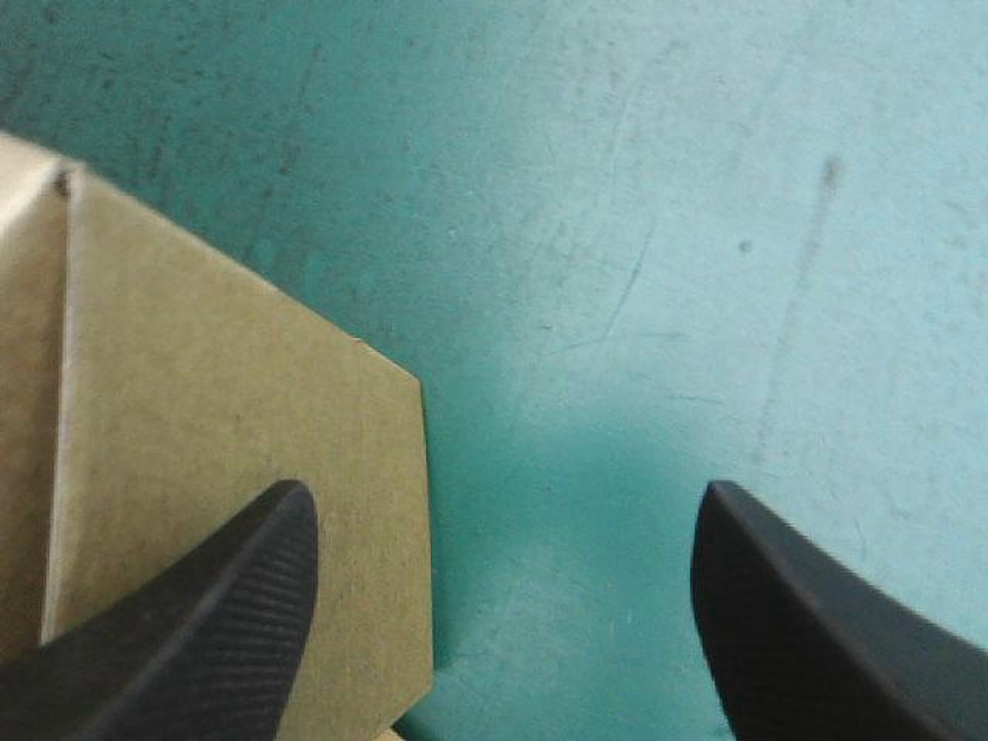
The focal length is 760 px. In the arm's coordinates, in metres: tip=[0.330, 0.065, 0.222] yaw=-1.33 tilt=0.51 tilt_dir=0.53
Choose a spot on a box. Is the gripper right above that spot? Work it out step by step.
Box: at (118, 394)
Where the gripper would land: (560, 480)
Gap right in the image ≈ -0.050 m
Gap up in the image ≈ 0.020 m
Image right, in the arm's axes = (cos(yaw), sin(yaw)) = (cos(-1.33), sin(-1.33)) = (0.238, -0.971)
Image up, in the arm's axes = (-sin(yaw), cos(yaw)) = (0.971, 0.238)
Move = gap right * image right + gap up * image up = -0.050 * (0.238, -0.971) + 0.020 * (0.971, 0.238) = (0.008, 0.053) m
New position = tip + move = (0.330, 0.065) + (0.008, 0.053) = (0.338, 0.118) m
Length of the move = sqrt(0.008^2 + 0.053^2) = 0.054 m
Lined up (within 0.02 m)? 0.054 >= 0.02, so no
